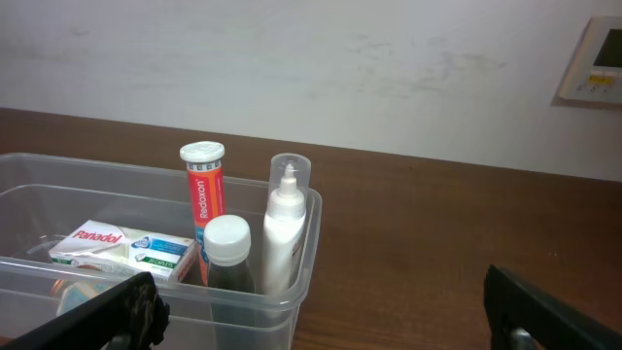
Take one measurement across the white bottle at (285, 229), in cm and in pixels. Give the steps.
Real size ≈ 2.9 cm
Edge pixels: (263, 227), (302, 231)
Size in the image = sqrt((302 - 263)^2 + (231 - 227)^2) = 39 px
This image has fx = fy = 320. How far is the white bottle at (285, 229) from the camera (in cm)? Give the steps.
Depth = focal length * real size / size in the image = 320 * 2.9 / 39 = 23.8 cm
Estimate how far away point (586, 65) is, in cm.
48.8
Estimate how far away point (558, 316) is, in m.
0.06
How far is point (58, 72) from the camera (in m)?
0.65
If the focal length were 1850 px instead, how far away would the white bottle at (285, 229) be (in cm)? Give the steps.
Depth = focal length * real size / size in the image = 1850 * 2.9 / 39 = 137.6 cm
